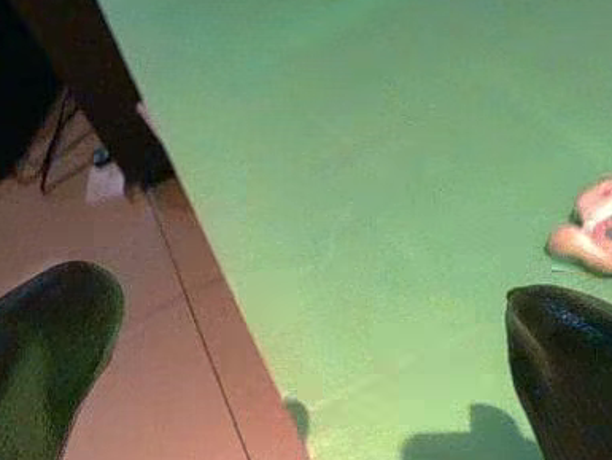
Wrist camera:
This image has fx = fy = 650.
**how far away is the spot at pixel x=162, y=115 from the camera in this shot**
Roughly 38.5 centimeters.

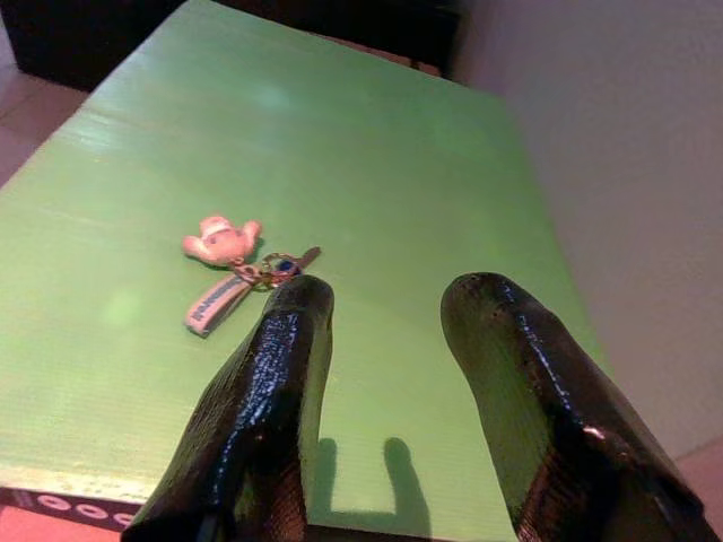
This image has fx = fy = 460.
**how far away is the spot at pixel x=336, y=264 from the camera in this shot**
Roughly 33.2 centimeters.

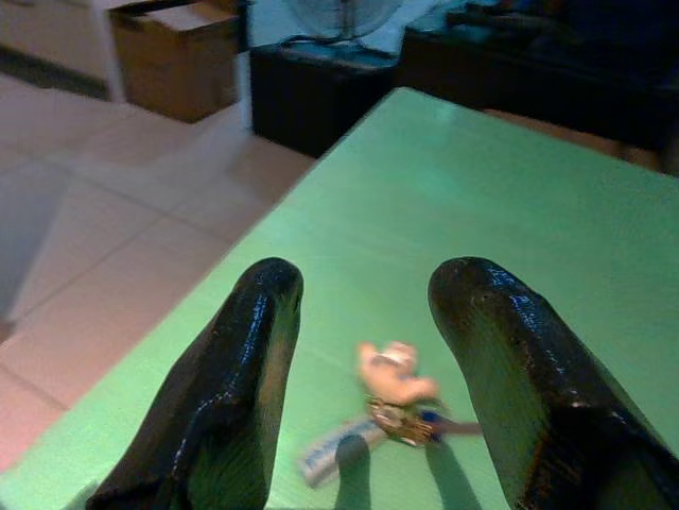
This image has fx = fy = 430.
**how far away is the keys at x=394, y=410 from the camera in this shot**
Roughly 25.5 centimeters.

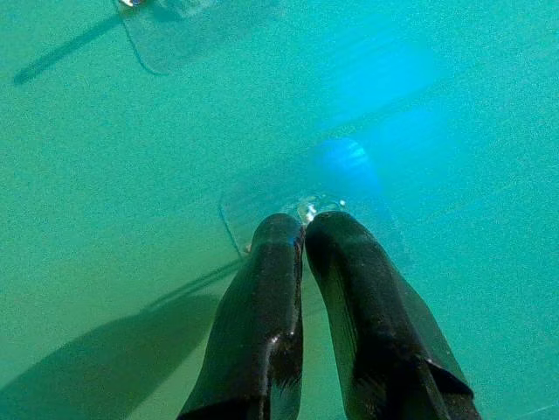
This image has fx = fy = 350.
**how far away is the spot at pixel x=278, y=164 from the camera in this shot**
Roughly 12.7 centimeters.

